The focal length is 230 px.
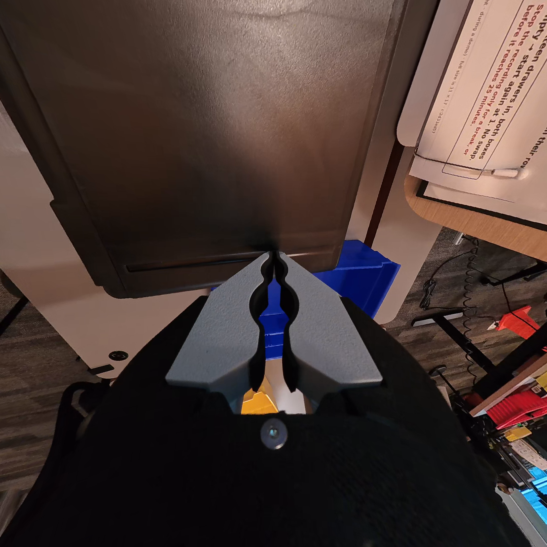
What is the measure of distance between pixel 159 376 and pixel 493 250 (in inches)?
95.59

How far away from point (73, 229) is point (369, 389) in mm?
147

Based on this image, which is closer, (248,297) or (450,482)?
(450,482)

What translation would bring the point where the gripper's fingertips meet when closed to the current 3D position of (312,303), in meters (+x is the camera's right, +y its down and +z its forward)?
(0.016, 0.026, -0.061)

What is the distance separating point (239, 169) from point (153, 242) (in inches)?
2.46

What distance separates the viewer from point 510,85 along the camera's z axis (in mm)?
195

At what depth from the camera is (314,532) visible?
3.8cm

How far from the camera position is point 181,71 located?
90mm

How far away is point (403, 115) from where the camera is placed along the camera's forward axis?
0.320m

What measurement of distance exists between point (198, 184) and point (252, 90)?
0.048 meters

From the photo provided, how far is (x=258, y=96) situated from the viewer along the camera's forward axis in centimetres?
10.1

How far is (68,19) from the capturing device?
76 mm

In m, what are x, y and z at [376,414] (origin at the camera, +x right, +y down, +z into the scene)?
(0.025, 0.035, 0.057)

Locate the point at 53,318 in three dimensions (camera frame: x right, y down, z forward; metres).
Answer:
(-0.376, 0.077, 0.391)

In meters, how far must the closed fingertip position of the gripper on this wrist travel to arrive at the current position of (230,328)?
0.082

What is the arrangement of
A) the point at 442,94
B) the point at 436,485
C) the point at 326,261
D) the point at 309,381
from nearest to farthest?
the point at 436,485 < the point at 309,381 < the point at 326,261 < the point at 442,94

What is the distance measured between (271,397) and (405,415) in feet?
2.147

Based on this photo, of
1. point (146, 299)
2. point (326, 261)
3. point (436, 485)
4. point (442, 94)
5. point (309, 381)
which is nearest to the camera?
point (436, 485)

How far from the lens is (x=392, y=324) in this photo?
2.094 metres

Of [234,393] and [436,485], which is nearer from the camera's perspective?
[436,485]

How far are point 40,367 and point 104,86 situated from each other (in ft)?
6.658

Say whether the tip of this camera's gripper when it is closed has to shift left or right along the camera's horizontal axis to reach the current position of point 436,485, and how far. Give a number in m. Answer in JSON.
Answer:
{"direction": "right", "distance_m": 0.030}

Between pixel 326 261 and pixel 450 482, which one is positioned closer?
pixel 450 482

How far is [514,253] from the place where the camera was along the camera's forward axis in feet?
6.057

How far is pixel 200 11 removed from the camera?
0.081 m

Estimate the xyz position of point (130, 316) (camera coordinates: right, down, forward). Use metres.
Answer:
(-0.265, 0.079, 0.425)

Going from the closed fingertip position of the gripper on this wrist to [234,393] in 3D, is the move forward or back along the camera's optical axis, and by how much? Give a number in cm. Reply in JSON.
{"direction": "back", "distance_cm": 8.2}
